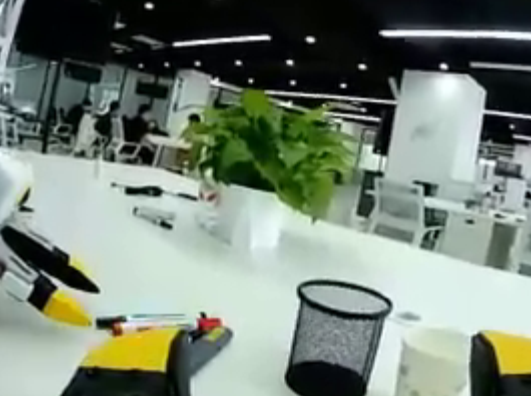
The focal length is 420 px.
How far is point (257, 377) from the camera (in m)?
0.359
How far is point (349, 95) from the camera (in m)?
5.369
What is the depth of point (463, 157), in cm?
490.5
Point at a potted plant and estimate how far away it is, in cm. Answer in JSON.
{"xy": [265, 153], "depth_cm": 81.5}
